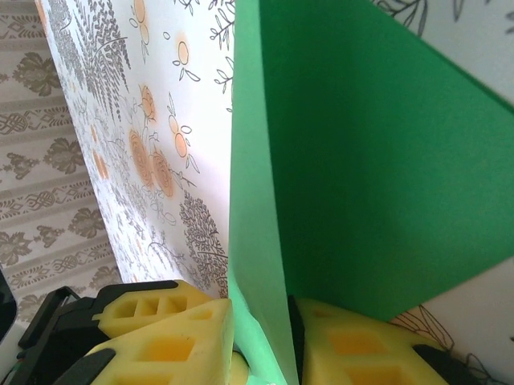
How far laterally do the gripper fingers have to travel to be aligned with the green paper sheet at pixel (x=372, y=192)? right 2.1 centimetres
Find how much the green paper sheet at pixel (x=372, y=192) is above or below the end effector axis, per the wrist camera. up 4.5 centimetres
